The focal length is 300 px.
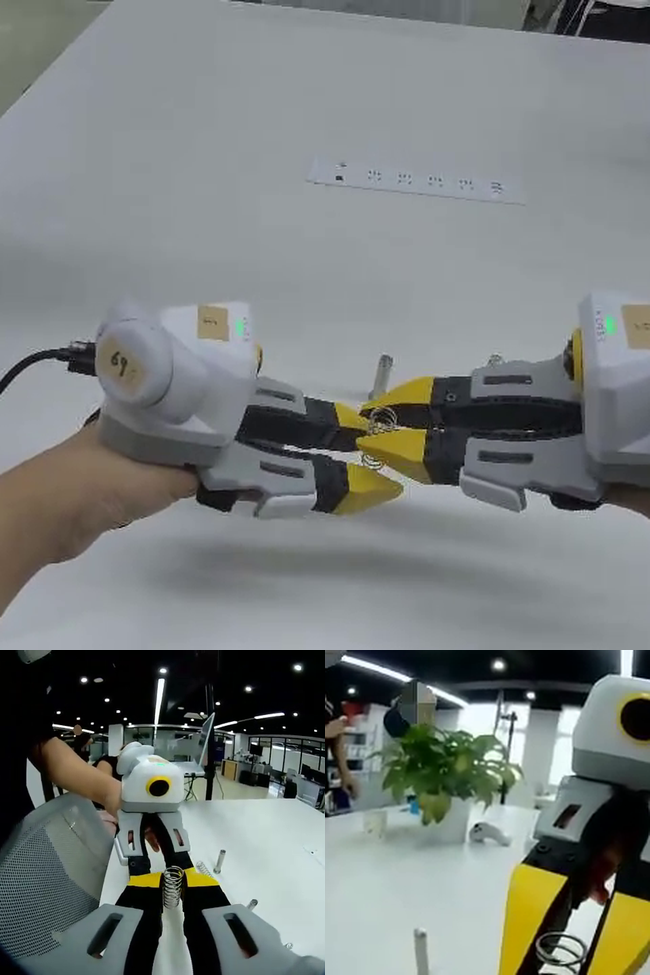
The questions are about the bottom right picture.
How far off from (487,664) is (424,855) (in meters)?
4.653

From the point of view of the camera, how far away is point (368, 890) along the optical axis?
0.452 meters

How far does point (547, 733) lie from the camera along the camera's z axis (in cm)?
528.8

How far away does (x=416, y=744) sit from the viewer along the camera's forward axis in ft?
2.551

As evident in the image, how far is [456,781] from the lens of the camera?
30.10 inches

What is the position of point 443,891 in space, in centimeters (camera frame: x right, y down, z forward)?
(-7.5, 12.6, 46.7)

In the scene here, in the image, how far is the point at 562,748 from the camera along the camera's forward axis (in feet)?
17.011

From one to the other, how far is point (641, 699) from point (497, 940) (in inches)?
11.75

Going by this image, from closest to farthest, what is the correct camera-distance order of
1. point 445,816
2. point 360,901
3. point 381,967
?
point 381,967 → point 360,901 → point 445,816

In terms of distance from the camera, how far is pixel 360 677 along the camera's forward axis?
15.401 feet

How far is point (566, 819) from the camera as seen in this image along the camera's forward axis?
0.138 metres

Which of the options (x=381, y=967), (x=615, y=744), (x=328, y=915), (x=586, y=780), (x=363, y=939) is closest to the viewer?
(x=615, y=744)

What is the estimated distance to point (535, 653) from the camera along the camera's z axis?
3.991 meters

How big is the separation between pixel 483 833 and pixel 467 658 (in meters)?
4.456

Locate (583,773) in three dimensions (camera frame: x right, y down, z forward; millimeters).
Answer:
(53, -24, 161)

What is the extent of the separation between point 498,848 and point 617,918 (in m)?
0.702

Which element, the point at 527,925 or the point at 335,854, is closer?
the point at 527,925

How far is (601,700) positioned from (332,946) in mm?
347

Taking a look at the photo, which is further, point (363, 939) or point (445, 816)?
point (445, 816)

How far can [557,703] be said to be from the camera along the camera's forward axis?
5.179m

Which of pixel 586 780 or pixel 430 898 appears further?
pixel 430 898

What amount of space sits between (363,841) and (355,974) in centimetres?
57.0

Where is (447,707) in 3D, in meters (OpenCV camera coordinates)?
(-0.902, -2.184, 5.844)
